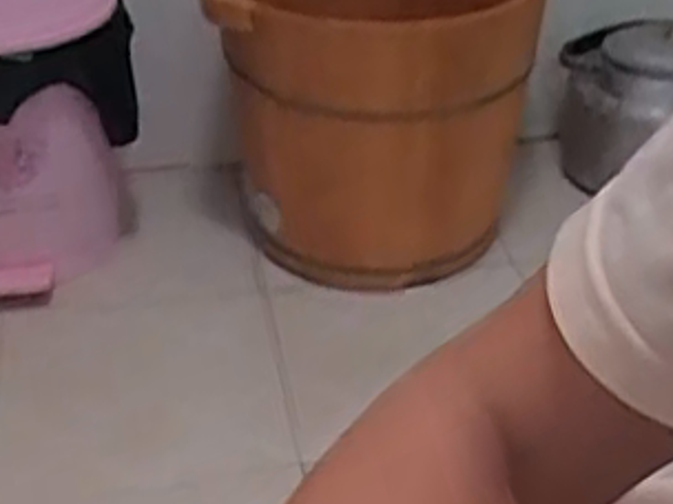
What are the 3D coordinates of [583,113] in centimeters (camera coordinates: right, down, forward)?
(31.5, -17.7, 159.5)

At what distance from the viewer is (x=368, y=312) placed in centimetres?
145.5

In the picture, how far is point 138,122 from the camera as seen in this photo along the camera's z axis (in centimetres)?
159.5

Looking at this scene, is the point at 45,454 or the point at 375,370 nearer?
the point at 45,454

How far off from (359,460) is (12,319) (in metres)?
1.093

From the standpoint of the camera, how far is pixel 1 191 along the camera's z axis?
4.554 ft

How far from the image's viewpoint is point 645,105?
4.988 feet

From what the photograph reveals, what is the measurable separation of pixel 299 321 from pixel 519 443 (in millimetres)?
1110

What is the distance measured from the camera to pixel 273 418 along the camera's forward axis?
1.318 metres

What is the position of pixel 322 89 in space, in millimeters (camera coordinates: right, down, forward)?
(-15, -168, 1277)

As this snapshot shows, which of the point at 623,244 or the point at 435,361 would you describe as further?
the point at 435,361

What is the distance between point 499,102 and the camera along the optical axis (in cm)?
136.4

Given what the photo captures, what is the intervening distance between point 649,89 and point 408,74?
1.254ft

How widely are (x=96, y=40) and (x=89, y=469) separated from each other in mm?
530

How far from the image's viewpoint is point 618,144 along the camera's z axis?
1539 millimetres

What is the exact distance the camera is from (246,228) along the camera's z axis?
1.628 metres

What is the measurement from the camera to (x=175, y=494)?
44.89 inches

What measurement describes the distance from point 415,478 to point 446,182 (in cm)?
104.7

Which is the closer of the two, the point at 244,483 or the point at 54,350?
the point at 244,483

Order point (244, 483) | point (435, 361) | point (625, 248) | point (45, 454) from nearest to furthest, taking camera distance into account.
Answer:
point (625, 248) → point (435, 361) → point (244, 483) → point (45, 454)

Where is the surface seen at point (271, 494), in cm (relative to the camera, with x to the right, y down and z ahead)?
(-5.2, 19.4, 98.8)

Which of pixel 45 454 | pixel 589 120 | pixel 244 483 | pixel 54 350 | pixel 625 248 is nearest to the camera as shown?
pixel 625 248

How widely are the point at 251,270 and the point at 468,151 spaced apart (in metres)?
0.330
